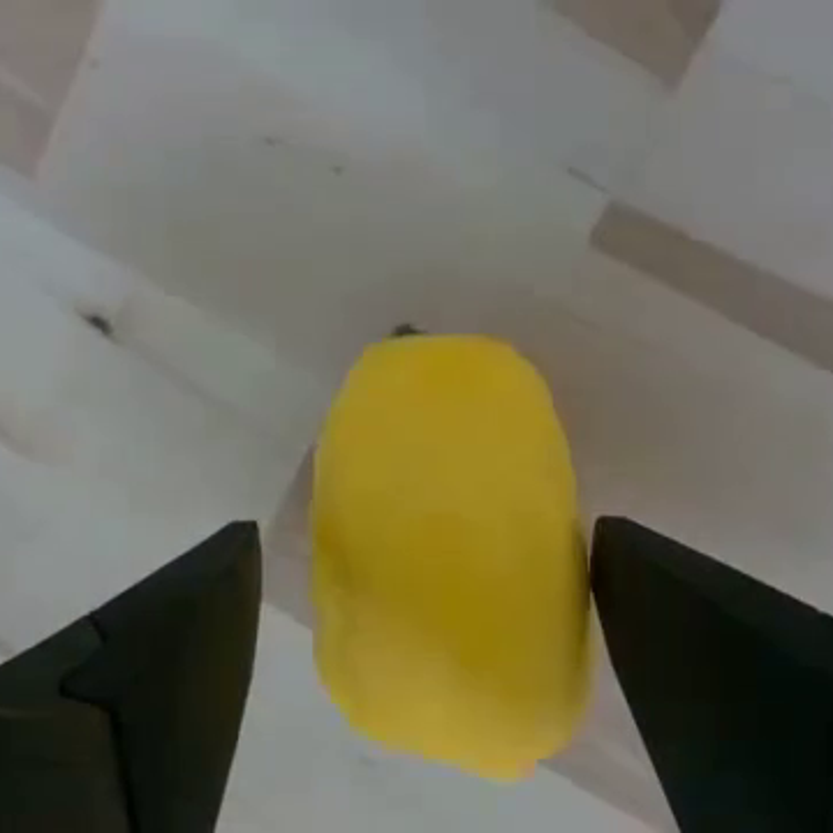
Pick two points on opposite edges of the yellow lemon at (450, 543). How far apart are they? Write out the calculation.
Actual size ≈ 6.5 cm
Edges: (441, 334), (461, 767)
Size in pixels = √((461 − 441)² + (767 − 334)²) = 433 px
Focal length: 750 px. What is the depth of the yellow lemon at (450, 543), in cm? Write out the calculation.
Depth = focal length × actual size ÷ size in pixels = 750 × 6.5 ÷ 433 = 11.3 cm
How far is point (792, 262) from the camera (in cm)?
12.8
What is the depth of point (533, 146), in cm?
13.2
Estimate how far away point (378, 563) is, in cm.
11.0
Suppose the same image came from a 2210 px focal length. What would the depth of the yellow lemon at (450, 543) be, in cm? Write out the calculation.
Depth = focal length × actual size ÷ size in pixels = 2210 × 6.5 ÷ 433 = 33.2 cm
